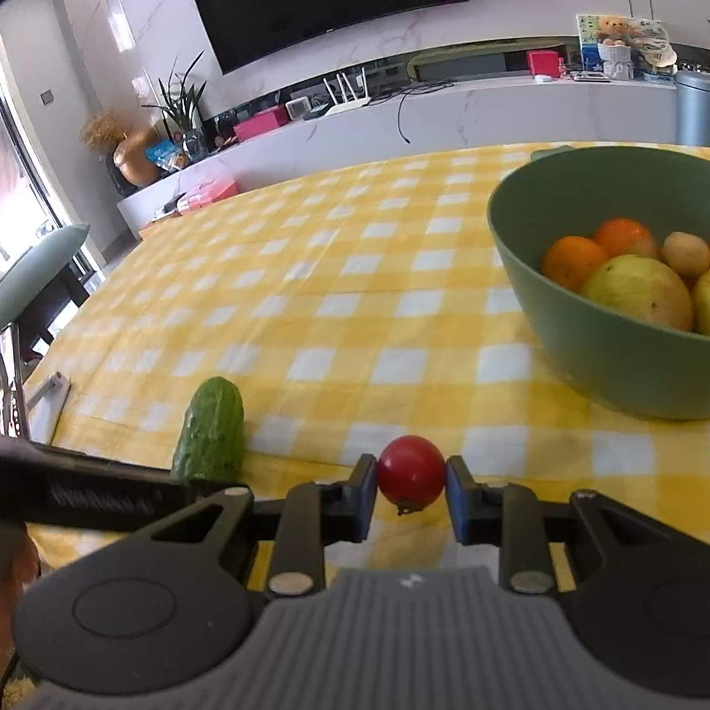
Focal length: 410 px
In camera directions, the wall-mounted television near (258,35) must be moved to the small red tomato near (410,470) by 70.9 cm to the right, 156.4 cm down and 118.4 cm back.
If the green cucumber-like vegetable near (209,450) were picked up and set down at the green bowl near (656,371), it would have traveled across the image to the right.
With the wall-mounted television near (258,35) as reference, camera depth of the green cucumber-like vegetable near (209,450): closer.
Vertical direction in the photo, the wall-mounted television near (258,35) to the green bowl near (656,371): down.
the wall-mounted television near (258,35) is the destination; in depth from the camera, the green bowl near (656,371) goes farther
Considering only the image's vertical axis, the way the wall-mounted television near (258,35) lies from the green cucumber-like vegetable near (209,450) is up.
